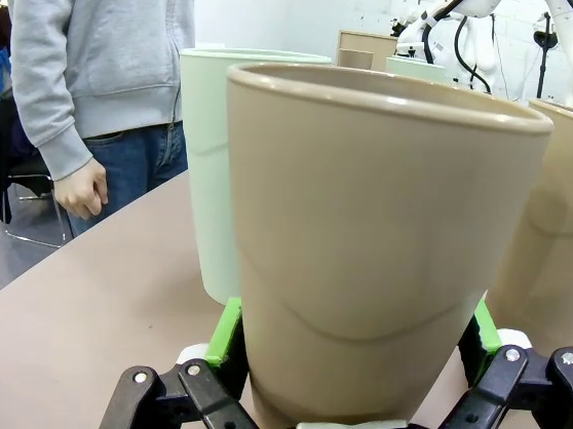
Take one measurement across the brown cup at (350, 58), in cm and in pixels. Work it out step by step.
Physical size ≈ 8.4 cm
Endpoints: (338, 57), (372, 61)
Size in pixels = √((372 - 338)² + (61 - 57)²) = 34 px
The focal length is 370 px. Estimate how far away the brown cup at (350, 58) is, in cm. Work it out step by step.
Distance from the camera = focal length · physical size / size in pixels = 370 · 8.4 / 34 = 91.4 cm
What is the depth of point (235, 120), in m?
0.068
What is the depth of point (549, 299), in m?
0.152
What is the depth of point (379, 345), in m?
0.076
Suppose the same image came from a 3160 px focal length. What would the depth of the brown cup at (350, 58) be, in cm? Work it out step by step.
Distance from the camera = focal length · physical size / size in pixels = 3160 · 8.4 / 34 = 780.7 cm
